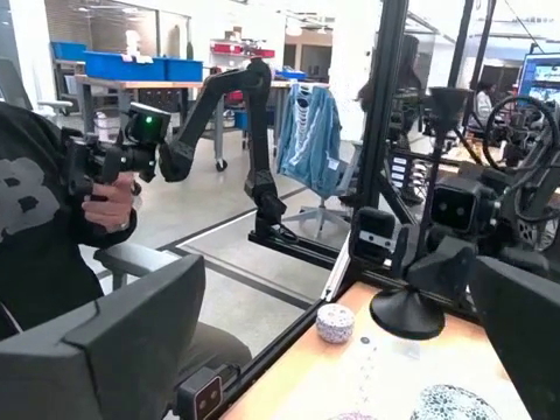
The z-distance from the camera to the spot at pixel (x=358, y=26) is 3.86 m.
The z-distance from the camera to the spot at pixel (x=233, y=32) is 5.15 m.
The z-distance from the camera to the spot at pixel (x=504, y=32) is 4.15 m.
